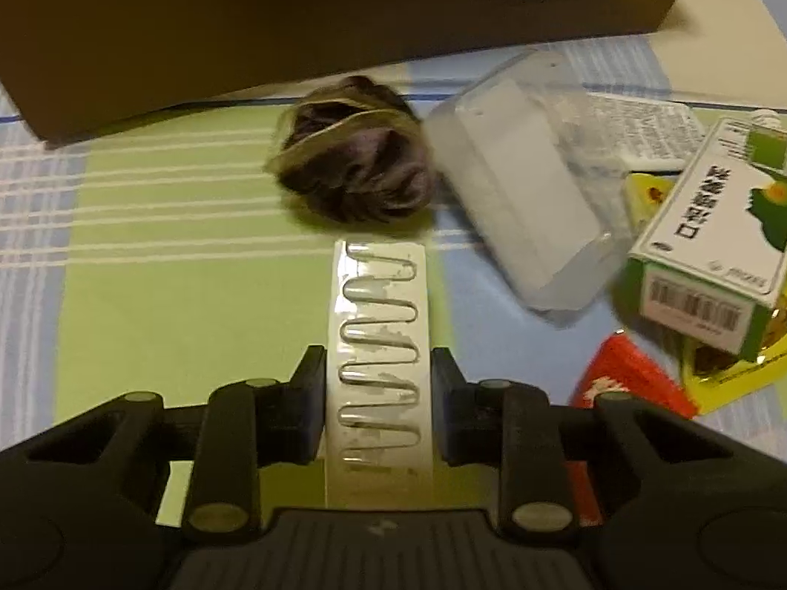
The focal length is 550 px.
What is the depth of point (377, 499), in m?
0.116
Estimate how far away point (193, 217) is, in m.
0.207
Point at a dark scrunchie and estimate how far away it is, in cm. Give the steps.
Pixel: (352, 154)
Edges: (292, 121), (433, 187)
Apparent size = sqrt((433 - 292)^2 + (187 - 121)^2) = 156 px
True size ≈ 5.2 cm
Depth = focal length * true size / apparent size = 550 * 5.2 / 156 = 18.3 cm
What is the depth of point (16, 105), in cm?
18.5
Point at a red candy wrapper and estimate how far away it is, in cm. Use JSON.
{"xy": [620, 365], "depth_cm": 18.2}
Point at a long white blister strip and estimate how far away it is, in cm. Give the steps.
Pixel: (377, 369)
Edges: (328, 375), (428, 376)
Apparent size = sqrt((428 - 328)^2 + (376 - 375)^2) = 100 px
True size ≈ 2.4 cm
Depth = focal length * true size / apparent size = 550 * 2.4 / 100 = 13.2 cm
